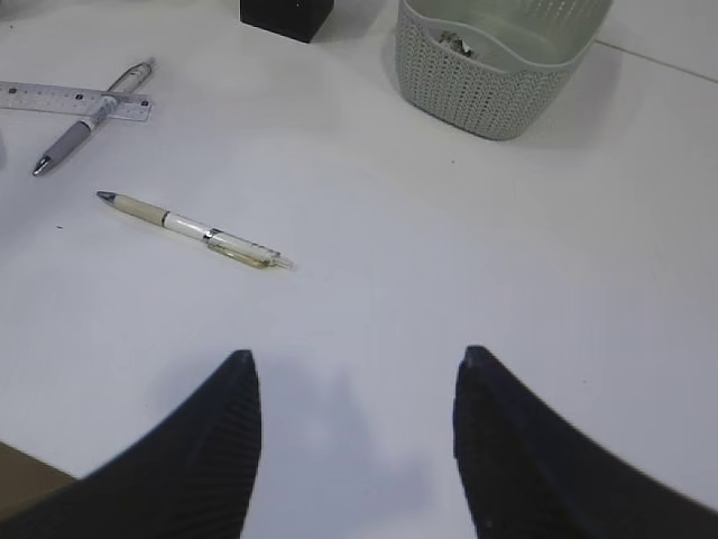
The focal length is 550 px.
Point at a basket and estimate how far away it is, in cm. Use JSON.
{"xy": [485, 64], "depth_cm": 42.0}
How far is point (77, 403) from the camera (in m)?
0.321
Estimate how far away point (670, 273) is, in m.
0.427
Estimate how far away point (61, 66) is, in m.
0.473
